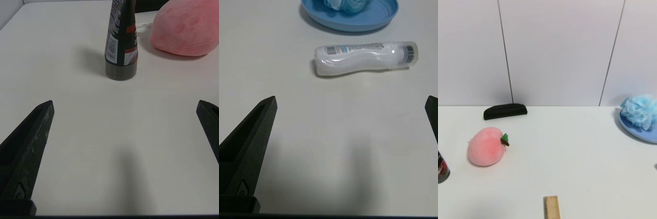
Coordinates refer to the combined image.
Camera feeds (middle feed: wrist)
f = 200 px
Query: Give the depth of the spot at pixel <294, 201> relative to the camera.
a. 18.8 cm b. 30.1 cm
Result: a
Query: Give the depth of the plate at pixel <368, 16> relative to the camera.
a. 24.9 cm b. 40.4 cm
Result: b
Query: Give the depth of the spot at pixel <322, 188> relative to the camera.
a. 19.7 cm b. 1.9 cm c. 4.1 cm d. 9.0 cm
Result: a
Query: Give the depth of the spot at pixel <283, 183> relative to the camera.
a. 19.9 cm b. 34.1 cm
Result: a
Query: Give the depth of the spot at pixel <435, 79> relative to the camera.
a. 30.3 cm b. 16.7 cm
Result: a
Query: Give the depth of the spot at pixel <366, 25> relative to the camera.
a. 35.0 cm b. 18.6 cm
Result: a
